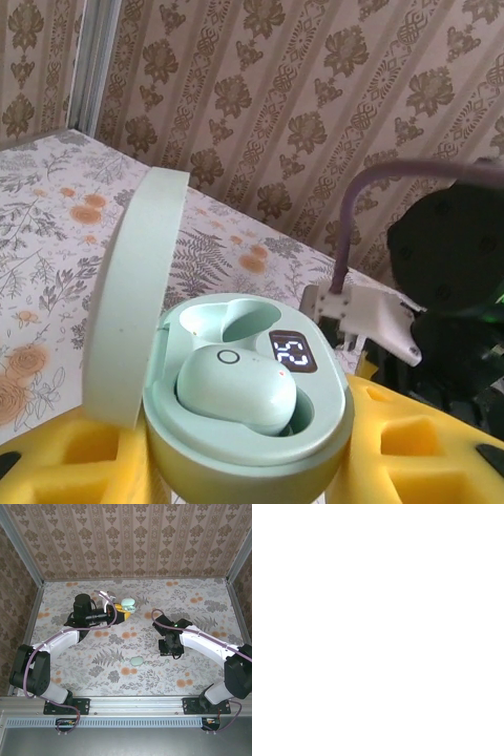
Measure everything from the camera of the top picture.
Report the point-to-point distance between the lid at (x=135, y=295) and the mint charging case at (x=246, y=431). (in centimetres) Format: JSON
Answer: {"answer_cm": 2.8}
Along the viewing direction, how far away is the lid at (x=135, y=295) (centimetres)? Format: JSON
Answer: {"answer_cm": 5.7}
How far apart, point to point, are the surface at (x=176, y=97) and the surface at (x=67, y=299) (centimetres)? Format: JSON
Answer: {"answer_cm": 45.2}
Need depth of the surface at (x=48, y=155) from the camera. (in centimetres) Format: JSON
Answer: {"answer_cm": 61.9}
Pick the farther one: the mint charging case at (x=246, y=431) or the surface at (x=334, y=183). Format: JSON
Answer: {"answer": "surface at (x=334, y=183)"}
How far is the surface at (x=160, y=351) from where the picture was taken (centimetres)? Format: JSON
Answer: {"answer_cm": 8.2}
Kindly provide the distance between the surface at (x=160, y=351) and the surface at (x=334, y=183). (in centimetres) Format: JSON
Answer: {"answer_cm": 67.0}
